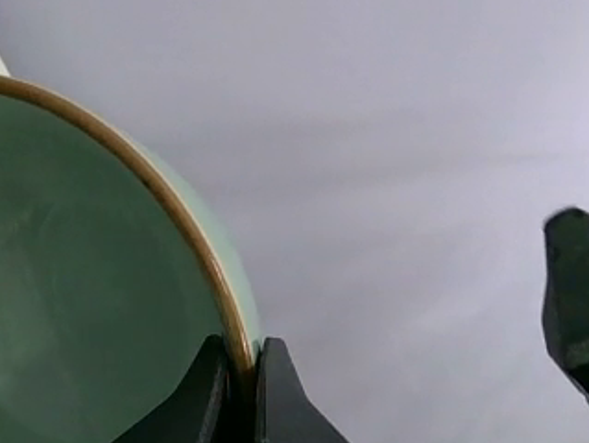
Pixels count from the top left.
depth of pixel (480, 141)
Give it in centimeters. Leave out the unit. 57.4
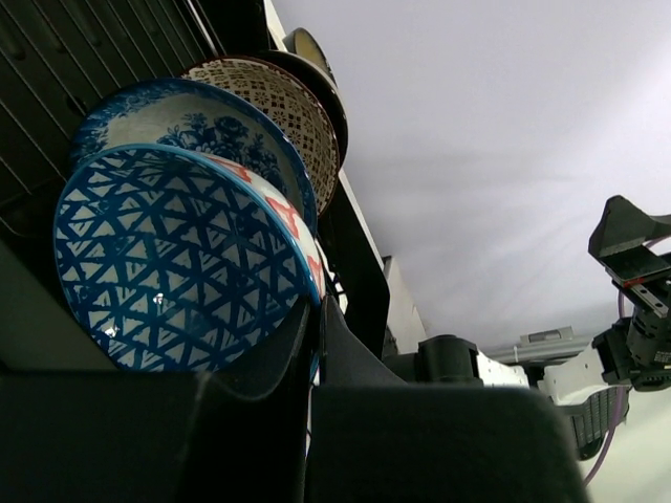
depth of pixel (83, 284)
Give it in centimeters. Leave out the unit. 18.3
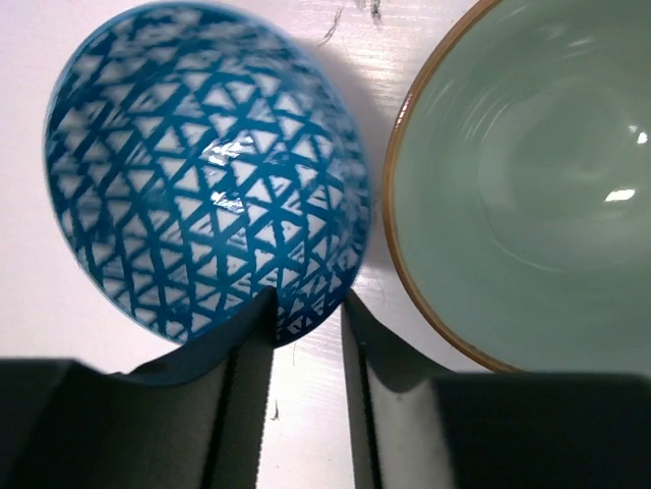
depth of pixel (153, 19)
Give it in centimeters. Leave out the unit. 12.0
